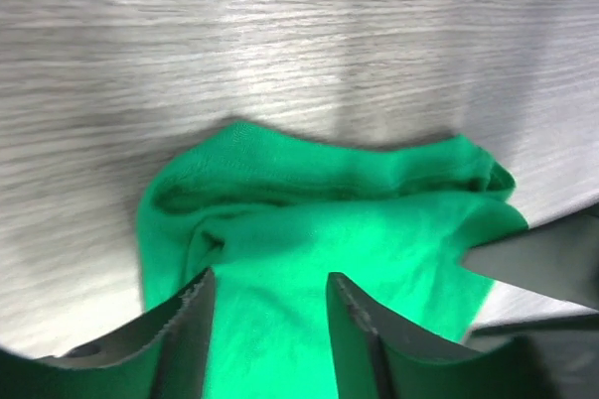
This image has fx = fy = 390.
How far apart are the fingertips and the green cloth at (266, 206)? Measure in metres. No need to be exact. Answer: 0.03m
